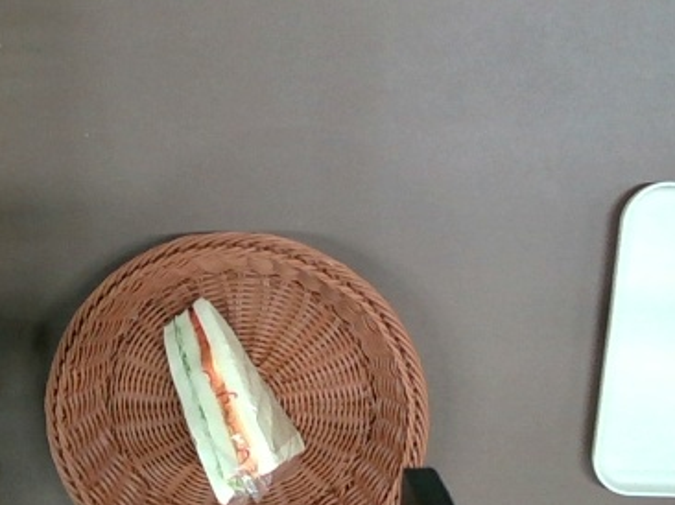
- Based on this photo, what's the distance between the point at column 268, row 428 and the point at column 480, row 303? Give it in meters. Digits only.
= 0.206
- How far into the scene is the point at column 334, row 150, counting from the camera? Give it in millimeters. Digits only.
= 566
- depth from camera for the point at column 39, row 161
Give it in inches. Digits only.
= 21.8
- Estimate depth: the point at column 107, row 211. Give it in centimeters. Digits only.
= 56.4
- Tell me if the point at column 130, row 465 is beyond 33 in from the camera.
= No
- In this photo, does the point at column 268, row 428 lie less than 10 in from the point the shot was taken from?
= No
